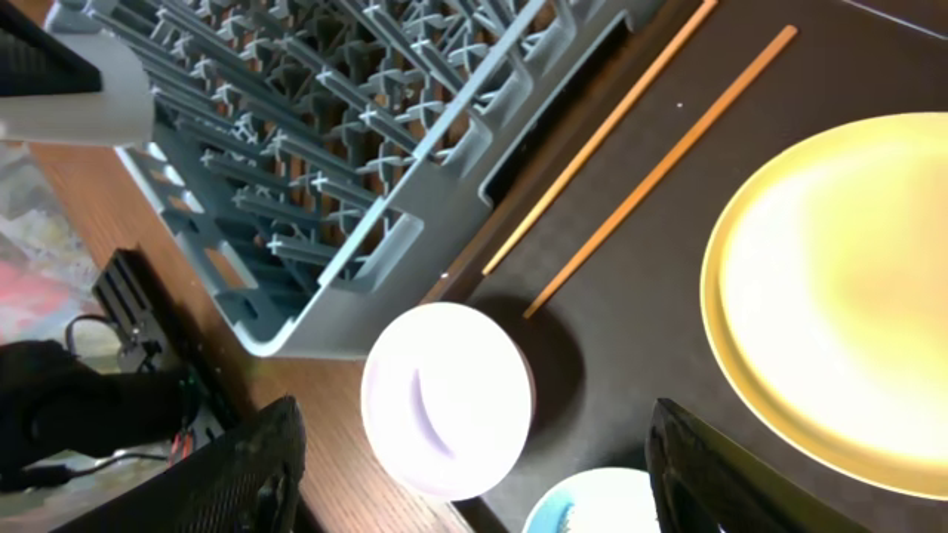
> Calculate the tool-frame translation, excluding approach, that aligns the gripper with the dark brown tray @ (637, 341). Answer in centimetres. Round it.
10 right, 10 down
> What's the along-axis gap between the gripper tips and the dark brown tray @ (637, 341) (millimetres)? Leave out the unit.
179
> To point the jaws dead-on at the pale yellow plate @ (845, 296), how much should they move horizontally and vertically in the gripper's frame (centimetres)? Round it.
20 right, 5 down
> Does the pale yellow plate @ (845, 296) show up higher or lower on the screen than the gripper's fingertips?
higher
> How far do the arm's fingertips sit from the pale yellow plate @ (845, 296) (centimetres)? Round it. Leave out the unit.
26
